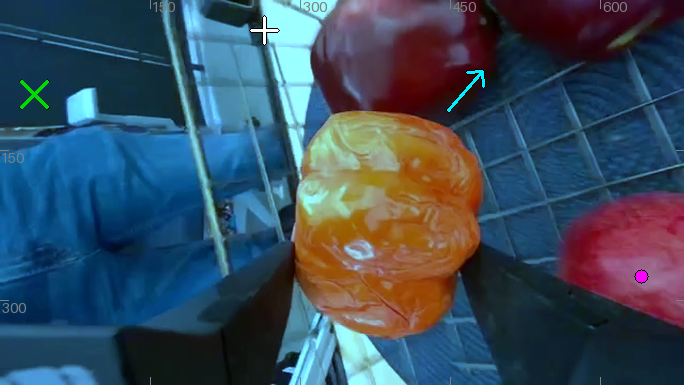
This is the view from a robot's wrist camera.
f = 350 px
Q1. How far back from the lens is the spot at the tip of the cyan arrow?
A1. roughly 0.164 meters

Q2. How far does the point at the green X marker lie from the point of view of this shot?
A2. roughly 1.532 meters

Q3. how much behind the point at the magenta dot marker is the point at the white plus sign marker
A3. roughly 0.226 meters

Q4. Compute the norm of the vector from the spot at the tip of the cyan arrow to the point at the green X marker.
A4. roughly 2.030 meters

